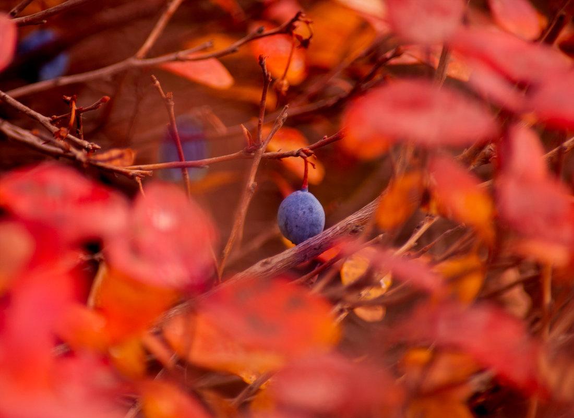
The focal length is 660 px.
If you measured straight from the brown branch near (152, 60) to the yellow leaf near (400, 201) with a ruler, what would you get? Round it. 8 cm
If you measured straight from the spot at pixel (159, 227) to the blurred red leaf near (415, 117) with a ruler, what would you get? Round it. 4 cm
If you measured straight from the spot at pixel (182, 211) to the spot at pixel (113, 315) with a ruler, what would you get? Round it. 2 cm
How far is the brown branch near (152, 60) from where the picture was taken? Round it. 15 cm
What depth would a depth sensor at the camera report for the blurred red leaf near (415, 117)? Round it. 9 cm
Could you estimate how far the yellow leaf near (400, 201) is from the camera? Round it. 10 cm
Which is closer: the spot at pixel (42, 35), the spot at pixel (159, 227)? the spot at pixel (159, 227)
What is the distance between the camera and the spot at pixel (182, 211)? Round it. 10 cm
